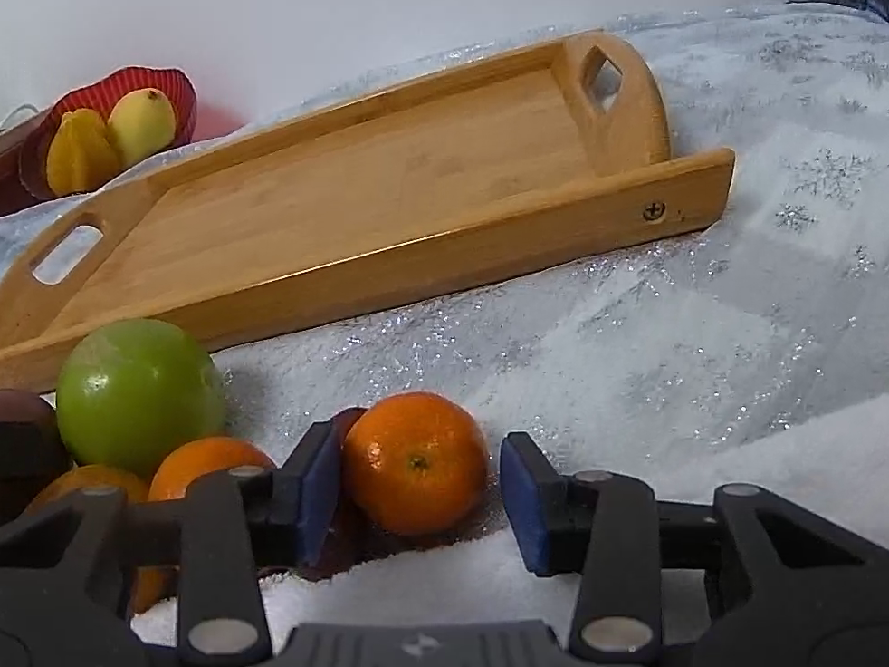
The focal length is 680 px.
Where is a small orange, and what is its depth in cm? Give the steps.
Location: (413, 460)
Edges: (366, 412), (468, 514)
Size in pixels = √((468 - 366)² + (514 - 412)²) = 144 px
Actual size ≈ 3.1 cm
Depth = focal length · actual size / size in pixels = 680 · 3.1 / 144 = 14.6 cm
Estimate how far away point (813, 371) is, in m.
0.159
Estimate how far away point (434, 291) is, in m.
0.241
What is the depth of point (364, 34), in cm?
74.6
